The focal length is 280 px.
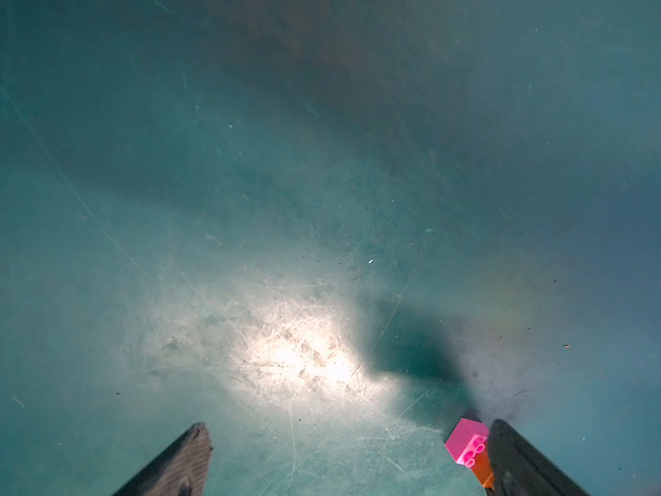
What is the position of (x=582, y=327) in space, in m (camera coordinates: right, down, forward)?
(0.242, 0.071, 0.246)

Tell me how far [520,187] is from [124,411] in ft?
0.960

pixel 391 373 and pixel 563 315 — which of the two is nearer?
pixel 391 373

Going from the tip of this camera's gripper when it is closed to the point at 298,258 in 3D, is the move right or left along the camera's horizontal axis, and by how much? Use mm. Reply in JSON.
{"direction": "left", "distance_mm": 26}

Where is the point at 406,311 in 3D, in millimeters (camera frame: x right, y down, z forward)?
(56, 44, 198)

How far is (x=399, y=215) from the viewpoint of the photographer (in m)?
0.175

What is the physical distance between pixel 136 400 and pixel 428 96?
0.800 feet

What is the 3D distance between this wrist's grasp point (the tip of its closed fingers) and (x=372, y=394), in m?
0.136

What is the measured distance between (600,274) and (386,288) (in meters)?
0.206

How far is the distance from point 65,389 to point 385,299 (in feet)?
0.639

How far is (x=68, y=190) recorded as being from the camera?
0.456ft

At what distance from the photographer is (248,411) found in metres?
0.196

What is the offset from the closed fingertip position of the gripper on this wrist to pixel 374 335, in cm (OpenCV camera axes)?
(2.6, 0.6, 10.5)

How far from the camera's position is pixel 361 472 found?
24.0 centimetres

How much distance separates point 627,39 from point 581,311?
0.653 feet

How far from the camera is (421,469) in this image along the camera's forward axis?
257 millimetres

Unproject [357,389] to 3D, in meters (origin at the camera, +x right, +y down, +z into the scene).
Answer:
(0.022, 0.102, 0.210)

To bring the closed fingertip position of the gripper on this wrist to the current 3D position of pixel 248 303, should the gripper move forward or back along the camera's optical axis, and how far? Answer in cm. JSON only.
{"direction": "forward", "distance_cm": 7.9}

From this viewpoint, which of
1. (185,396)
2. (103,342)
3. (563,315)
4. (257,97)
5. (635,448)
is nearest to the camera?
(257,97)

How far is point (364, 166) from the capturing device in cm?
16.2

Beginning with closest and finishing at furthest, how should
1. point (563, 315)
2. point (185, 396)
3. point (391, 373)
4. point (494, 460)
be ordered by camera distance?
1. point (494, 460)
2. point (185, 396)
3. point (391, 373)
4. point (563, 315)

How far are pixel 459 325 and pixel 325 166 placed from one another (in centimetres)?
15.5

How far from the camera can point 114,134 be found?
5.36 inches

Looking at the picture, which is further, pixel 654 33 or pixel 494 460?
pixel 654 33

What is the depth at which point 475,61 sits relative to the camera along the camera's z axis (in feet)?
0.512

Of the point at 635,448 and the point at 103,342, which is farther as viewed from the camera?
the point at 635,448

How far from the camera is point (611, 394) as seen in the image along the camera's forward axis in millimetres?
293
